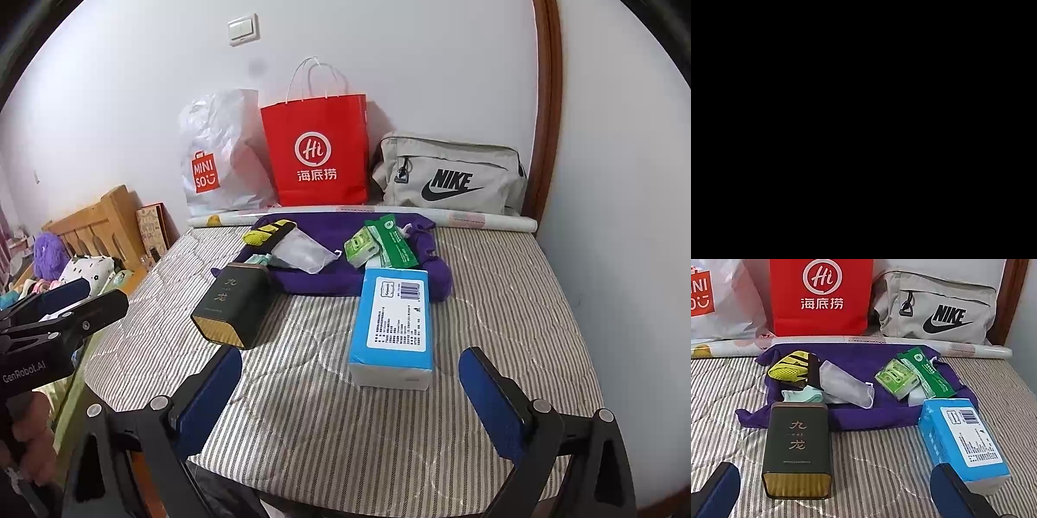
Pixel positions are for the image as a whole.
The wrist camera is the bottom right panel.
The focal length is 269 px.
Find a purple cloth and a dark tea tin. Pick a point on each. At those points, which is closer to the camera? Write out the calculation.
Purple cloth: pixel (865, 415), depth ≈ 40.3 cm
Dark tea tin: pixel (797, 449), depth ≈ 30.6 cm
Comparison: 30.6 < 40.3
Answer: dark tea tin
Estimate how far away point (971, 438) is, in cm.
33.9
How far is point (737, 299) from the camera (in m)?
0.501
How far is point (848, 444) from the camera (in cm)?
39.9
